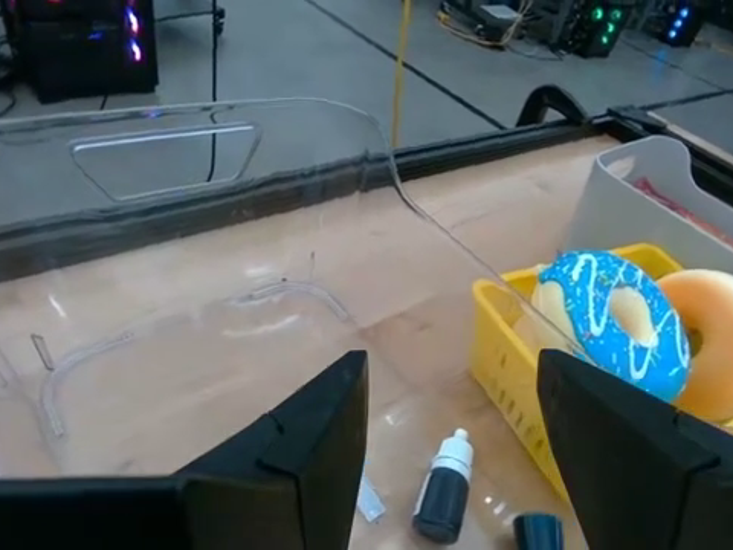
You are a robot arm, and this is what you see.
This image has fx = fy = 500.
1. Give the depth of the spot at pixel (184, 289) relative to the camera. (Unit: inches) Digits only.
11.0
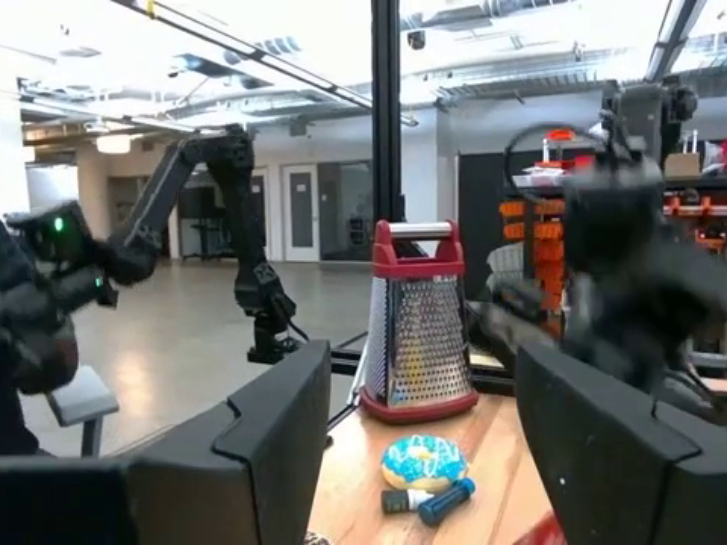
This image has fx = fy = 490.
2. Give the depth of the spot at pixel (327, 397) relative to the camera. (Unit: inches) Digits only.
3.9
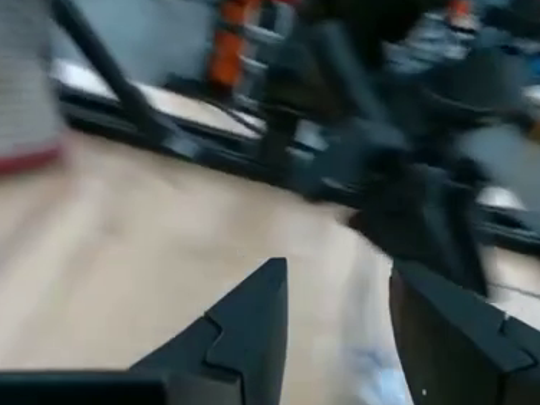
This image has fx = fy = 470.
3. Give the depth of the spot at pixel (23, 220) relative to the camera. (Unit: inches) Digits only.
15.5
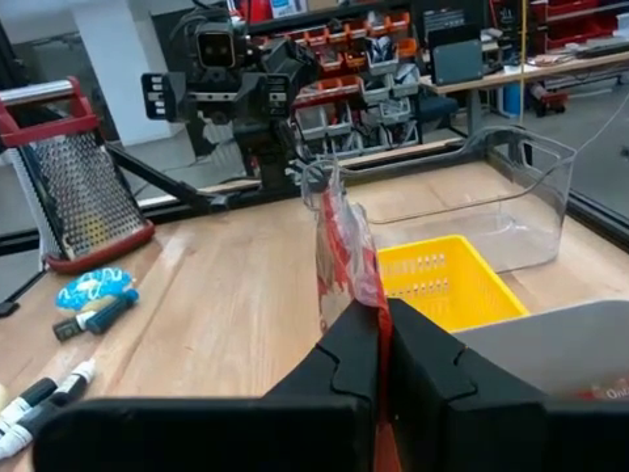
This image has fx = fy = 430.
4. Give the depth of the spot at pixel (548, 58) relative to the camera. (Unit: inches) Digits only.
87.5
